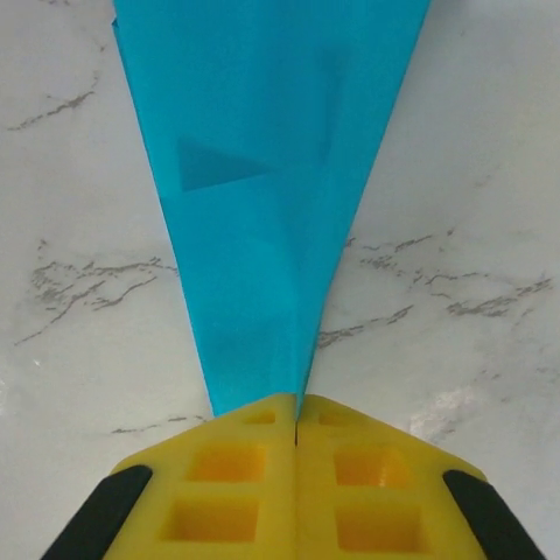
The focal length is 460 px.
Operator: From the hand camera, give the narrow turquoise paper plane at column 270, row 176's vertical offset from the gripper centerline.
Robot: Should be 41 mm up.
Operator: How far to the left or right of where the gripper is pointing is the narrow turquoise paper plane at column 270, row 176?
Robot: Roughly 7 mm left for the narrow turquoise paper plane at column 270, row 176.
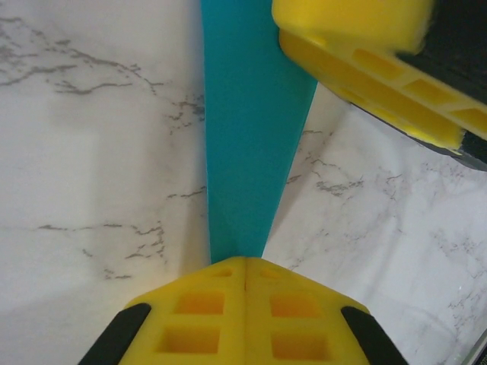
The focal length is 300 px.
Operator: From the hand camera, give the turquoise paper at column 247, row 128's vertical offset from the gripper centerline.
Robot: Should be 44 mm up.
